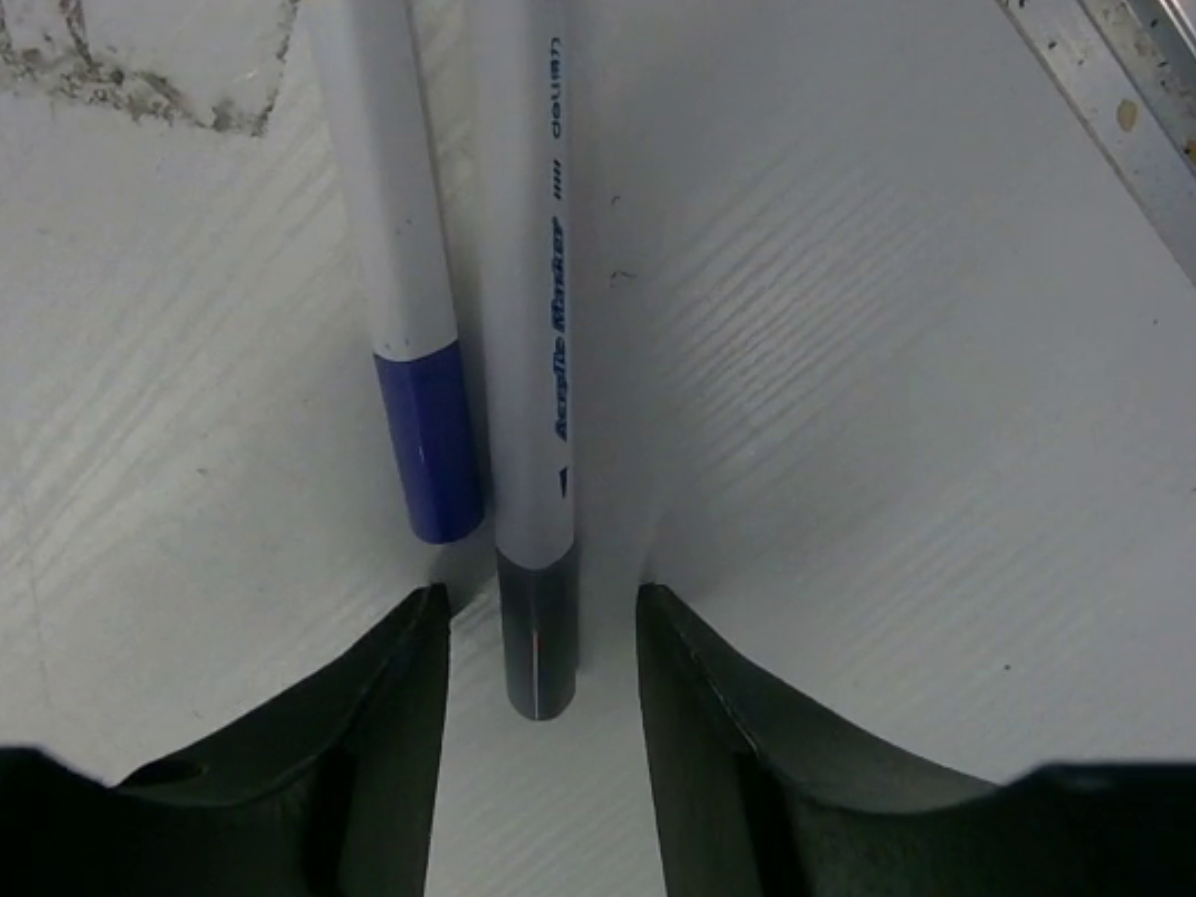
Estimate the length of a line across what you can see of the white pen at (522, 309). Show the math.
Real size ≈ 1.2 cm
Opposite edges: (486, 311), (570, 307)
Apparent size = √((570 - 486)² + (311 - 307)²) = 84 px
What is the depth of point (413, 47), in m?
0.121
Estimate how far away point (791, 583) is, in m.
0.152
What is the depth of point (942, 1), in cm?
12.1
